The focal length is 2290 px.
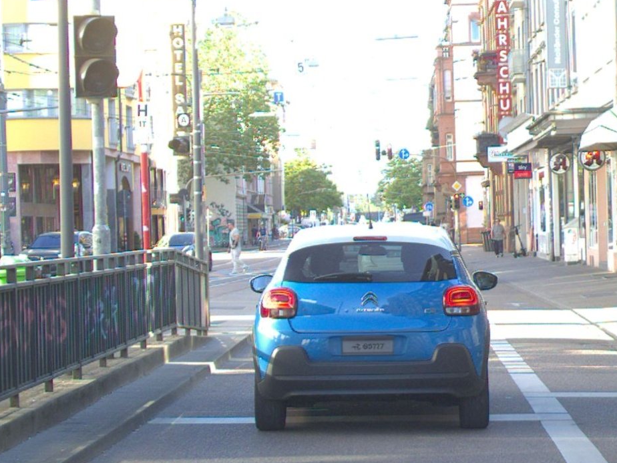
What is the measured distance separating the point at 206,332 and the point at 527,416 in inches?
330

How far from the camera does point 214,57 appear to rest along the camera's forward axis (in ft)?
99.1

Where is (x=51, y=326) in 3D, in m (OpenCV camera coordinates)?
(-1.78, 0.65, 15.98)

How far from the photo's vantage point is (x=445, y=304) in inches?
616

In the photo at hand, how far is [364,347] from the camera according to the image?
613 inches

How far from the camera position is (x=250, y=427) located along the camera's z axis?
1672 cm

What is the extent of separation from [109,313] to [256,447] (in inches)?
155

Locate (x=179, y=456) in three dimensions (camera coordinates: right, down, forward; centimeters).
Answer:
(-82, 143, 1464)

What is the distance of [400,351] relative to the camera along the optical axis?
51.2 feet

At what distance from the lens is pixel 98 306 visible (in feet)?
59.5

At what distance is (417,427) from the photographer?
16.4 m

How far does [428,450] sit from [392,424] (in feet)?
6.23

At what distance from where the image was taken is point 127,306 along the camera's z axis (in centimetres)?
1990

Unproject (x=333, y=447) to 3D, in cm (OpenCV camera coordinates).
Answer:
(16, 141, 1508)

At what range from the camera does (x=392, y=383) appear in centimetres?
1558
